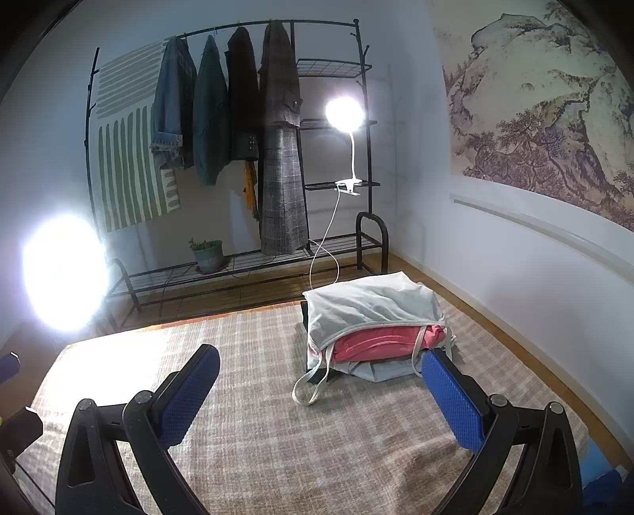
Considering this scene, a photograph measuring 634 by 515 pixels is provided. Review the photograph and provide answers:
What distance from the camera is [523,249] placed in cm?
68.2

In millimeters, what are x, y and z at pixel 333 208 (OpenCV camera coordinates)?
(114, -430, 1548)

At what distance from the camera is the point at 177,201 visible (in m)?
0.960

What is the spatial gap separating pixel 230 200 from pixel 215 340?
3.599 feet

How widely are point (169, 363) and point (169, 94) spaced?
36.06 inches

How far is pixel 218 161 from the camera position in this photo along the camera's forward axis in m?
0.768

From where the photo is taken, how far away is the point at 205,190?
4.262ft

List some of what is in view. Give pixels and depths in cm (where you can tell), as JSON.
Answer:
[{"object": "black clothes rack", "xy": [303, 162]}, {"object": "clip lamp", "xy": [344, 113], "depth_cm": 78.0}, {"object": "potted plant", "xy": [208, 256], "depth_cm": 107.9}]

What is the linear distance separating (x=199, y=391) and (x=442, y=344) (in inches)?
17.18

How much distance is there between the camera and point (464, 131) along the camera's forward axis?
0.793 metres

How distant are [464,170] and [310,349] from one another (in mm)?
1029

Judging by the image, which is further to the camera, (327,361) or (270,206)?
(270,206)

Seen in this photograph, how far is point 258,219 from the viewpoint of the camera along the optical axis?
1.013m

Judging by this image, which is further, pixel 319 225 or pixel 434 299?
pixel 319 225

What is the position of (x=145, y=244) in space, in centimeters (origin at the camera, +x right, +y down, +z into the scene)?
(-113.1, -20.0, 131.0)

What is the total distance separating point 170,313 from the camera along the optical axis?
116.2 cm

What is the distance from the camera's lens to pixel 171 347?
0.485 metres

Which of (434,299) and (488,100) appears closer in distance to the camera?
(434,299)
